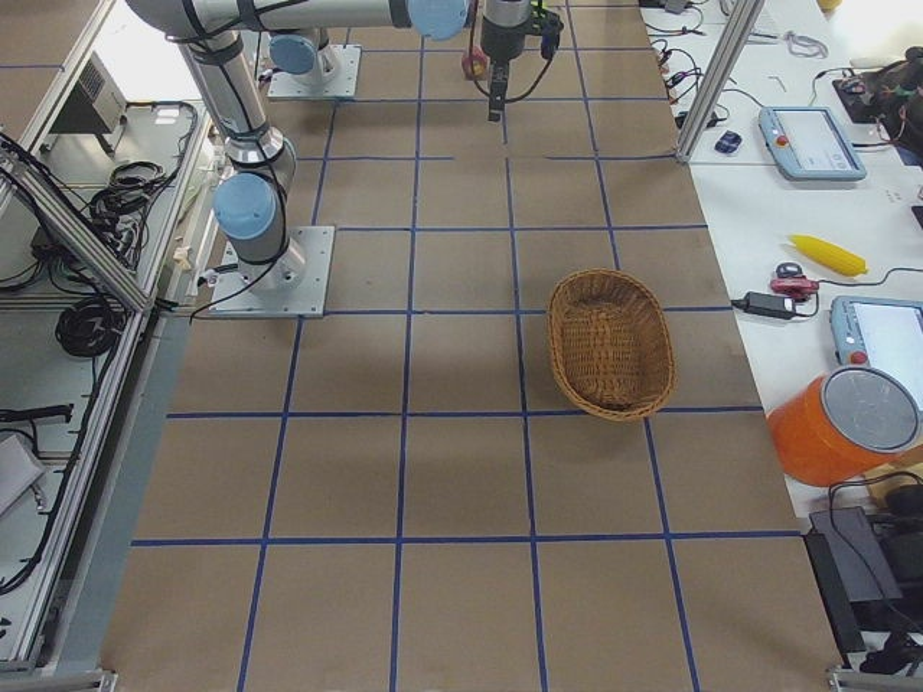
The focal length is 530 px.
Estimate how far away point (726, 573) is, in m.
0.915
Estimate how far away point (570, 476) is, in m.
1.001
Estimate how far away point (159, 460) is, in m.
1.020
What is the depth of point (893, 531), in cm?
95.9
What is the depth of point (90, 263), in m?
1.739
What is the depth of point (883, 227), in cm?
139.9
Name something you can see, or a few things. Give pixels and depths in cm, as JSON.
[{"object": "orange object", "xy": [845, 424], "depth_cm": 91.1}, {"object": "yellow corn toy", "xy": [822, 254], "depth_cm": 130.8}, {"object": "aluminium frame post", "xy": [739, 33], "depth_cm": 110.0}, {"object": "black power adapter", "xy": [754, 300], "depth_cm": 126.2}]
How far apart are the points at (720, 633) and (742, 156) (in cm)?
126.7
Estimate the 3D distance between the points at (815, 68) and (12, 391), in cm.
289.4
